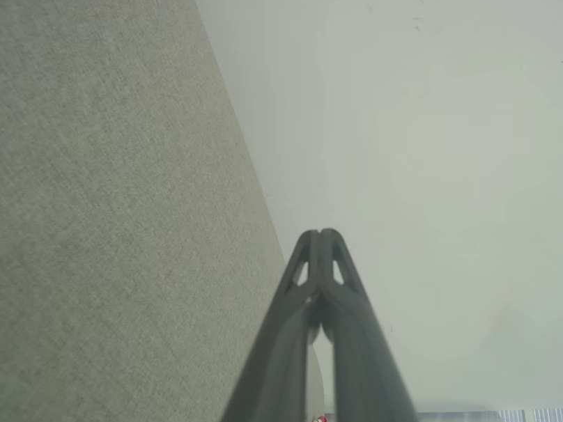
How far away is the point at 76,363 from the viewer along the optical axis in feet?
0.546

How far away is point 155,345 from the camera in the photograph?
0.693 ft

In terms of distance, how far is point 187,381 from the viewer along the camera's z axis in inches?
9.16

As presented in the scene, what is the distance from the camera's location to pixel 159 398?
0.209 metres

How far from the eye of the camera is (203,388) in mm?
248

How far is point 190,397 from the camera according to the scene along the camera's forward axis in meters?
0.233

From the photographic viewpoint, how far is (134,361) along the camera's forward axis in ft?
0.645

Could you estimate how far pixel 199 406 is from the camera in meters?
0.242

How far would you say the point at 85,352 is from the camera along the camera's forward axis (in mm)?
171
